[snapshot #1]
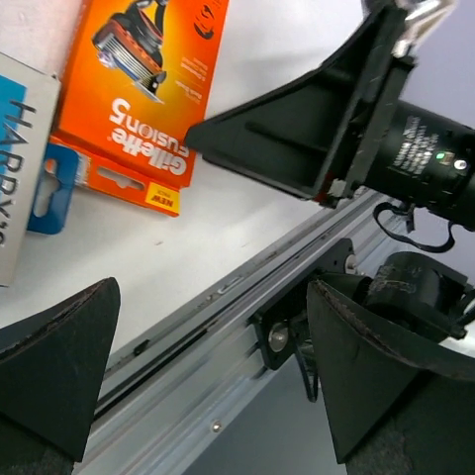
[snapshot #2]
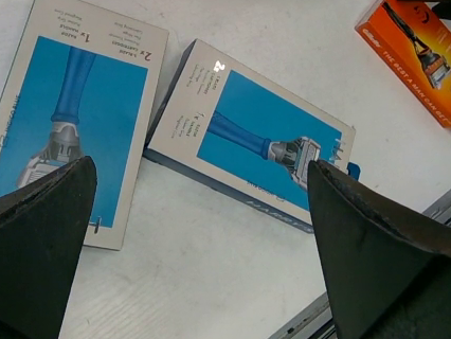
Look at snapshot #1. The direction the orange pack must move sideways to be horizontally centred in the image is right.
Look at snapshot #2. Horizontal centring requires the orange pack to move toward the left.
